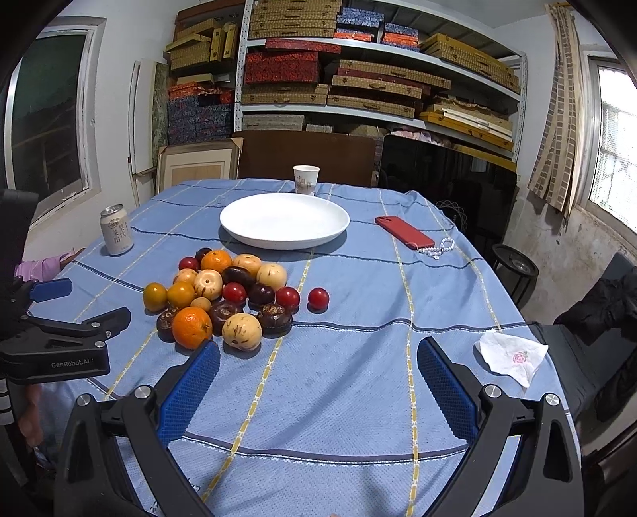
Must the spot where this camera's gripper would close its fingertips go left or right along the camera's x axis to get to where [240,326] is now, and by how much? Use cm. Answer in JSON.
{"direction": "left", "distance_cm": 7.9}

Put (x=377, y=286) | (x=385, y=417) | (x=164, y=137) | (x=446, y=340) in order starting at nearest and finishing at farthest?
1. (x=385, y=417)
2. (x=446, y=340)
3. (x=377, y=286)
4. (x=164, y=137)

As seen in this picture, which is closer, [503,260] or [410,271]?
[410,271]

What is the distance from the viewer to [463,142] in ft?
4.156

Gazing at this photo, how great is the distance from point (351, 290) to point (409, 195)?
57.8 cm

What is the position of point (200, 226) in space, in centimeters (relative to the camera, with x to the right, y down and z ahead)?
(-25.8, -9.6, 47.8)

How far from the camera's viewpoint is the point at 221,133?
54.19 inches

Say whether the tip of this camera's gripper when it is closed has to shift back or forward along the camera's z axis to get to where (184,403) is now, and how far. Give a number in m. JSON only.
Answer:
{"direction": "back", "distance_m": 0.058}

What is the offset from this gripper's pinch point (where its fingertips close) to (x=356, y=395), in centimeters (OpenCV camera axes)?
(3.3, 8.1, 7.8)

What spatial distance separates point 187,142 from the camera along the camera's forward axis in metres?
1.398

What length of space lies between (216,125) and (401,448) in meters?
1.820

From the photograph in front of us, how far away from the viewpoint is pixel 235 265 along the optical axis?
327 millimetres

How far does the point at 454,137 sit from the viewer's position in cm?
121.9

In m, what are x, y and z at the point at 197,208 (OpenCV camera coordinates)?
(-0.316, -0.161, 0.562)

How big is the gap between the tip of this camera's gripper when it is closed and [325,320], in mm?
166

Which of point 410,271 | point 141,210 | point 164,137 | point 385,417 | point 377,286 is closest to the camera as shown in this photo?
point 385,417

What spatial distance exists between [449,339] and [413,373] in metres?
0.078

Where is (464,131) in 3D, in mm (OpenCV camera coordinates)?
(889, -863, 1137)

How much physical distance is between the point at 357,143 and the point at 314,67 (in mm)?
538

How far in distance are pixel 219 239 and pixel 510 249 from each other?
66.35 inches

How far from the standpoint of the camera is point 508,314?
300mm

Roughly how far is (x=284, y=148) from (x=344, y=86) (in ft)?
1.755

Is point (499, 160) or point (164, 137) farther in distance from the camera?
point (164, 137)

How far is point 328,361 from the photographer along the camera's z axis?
24.4 cm

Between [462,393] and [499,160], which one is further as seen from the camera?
[499,160]

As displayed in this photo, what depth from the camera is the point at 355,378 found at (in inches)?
8.80

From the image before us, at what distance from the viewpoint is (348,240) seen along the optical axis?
1.551 feet
